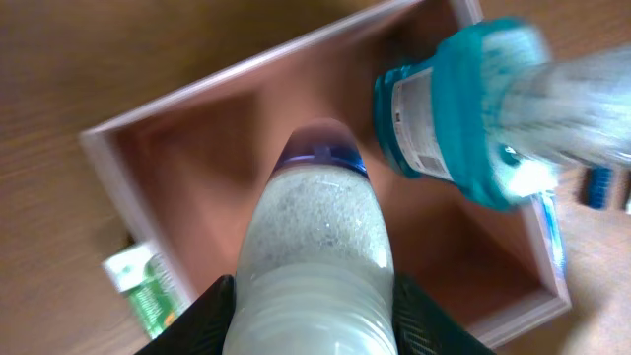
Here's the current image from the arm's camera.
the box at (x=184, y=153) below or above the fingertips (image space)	above
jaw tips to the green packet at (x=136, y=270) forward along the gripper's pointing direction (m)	0.099
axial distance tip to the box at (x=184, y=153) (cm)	15.0
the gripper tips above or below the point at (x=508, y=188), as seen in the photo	below
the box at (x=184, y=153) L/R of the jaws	left
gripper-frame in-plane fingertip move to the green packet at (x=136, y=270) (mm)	left 125, down 83
